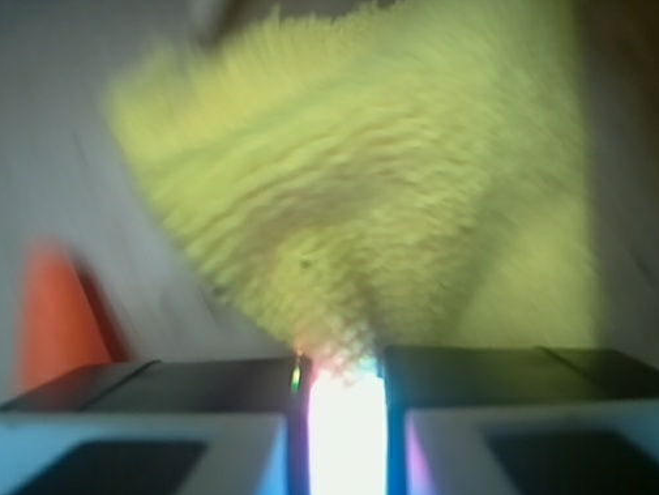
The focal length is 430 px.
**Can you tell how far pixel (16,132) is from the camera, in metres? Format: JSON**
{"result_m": 0.08}

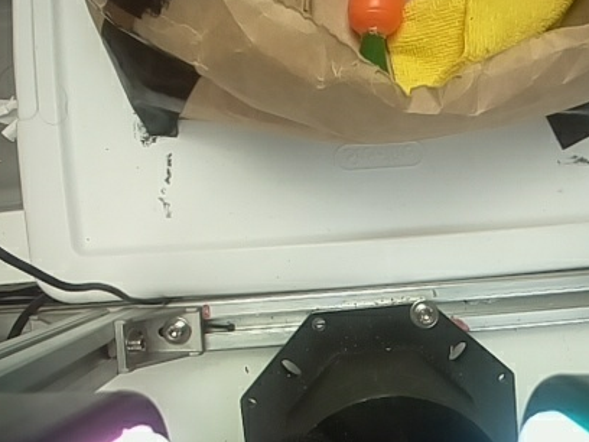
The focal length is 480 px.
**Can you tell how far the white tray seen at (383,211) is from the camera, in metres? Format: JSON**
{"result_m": 0.29}

